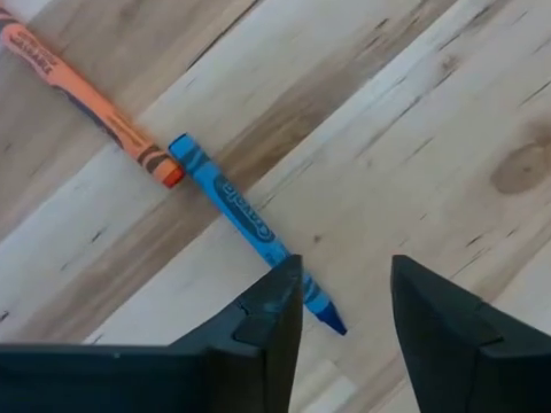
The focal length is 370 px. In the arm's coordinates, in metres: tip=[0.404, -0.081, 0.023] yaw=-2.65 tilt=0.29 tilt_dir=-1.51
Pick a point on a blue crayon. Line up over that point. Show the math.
Blue crayon: pixel (248, 226)
Spot straight below the gripper: (334, 253)
Gap right in the picture: about -0.031 m
Gap up in the picture: about 0.011 m
Picture right, in the arm's axes = (cos(yaw), sin(yaw)) = (cos(-2.65), sin(-2.65)) = (-0.882, -0.472)
Picture up, in the arm's axes = (-sin(yaw), cos(yaw)) = (0.472, -0.882)
Move = gap right * picture right + gap up * picture up = -0.031 * (-0.882, -0.472) + 0.011 * (0.472, -0.882) = (0.033, 0.005) m
New position = tip + move = (0.404, -0.081) + (0.033, 0.005) = (0.437, -0.076) m
Length of the move = sqrt(0.033^2 + 0.005^2) = 0.033 m
Lined up before moving (within 0.02 m)? 0.033 >= 0.02, so no
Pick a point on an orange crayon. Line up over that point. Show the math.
Orange crayon: pixel (77, 90)
Spot straight below the gripper: (334, 253)
Gap right in the picture: about -0.085 m
Gap up in the picture: about 0.057 m
Picture right, in the arm's axes = (cos(yaw), sin(yaw)) = (cos(-2.65), sin(-2.65)) = (-0.882, -0.472)
Picture up, in the arm's axes = (-sin(yaw), cos(yaw)) = (0.472, -0.882)
Move = gap right * picture right + gap up * picture up = -0.085 * (-0.882, -0.472) + 0.057 * (0.472, -0.882) = (0.102, -0.010) m
New position = tip + move = (0.404, -0.081) + (0.102, -0.010) = (0.506, -0.091) m
Length of the move = sqrt(0.102^2 + (-0.010)^2) = 0.102 m
Lined up before moving (within 0.02 m)? 0.102 >= 0.02, so no
